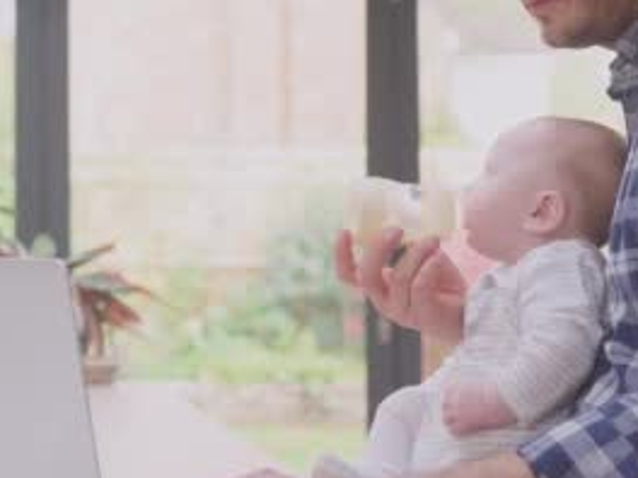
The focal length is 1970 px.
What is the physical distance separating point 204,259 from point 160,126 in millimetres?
377

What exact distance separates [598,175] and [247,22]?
3616 mm

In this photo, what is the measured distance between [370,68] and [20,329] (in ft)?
13.2

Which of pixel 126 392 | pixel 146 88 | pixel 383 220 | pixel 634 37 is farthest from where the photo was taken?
pixel 146 88

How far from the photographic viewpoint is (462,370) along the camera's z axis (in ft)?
5.36

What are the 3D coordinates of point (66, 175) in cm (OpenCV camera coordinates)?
(-66, -17, 512)

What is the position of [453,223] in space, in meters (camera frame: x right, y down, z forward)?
(0.13, -0.02, 1.91)

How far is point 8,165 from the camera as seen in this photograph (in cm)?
511

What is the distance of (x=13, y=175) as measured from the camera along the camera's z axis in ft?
16.8

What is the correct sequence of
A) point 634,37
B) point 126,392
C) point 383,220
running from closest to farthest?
point 634,37 → point 383,220 → point 126,392

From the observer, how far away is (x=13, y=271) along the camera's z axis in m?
1.29

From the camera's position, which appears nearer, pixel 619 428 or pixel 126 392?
pixel 619 428

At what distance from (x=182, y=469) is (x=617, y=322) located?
87 centimetres

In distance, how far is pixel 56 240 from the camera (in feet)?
16.7

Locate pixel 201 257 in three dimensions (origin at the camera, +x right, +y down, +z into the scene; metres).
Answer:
(-0.32, 0.05, 5.31)

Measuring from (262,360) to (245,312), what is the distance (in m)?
0.14

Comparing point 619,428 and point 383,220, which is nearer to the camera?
point 619,428

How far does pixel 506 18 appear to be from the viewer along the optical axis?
5375mm

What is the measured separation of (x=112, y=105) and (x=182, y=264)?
18.6 inches

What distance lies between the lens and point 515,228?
5.60ft

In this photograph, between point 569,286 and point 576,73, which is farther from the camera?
point 576,73

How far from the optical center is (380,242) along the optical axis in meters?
1.82

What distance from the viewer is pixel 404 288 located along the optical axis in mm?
1779
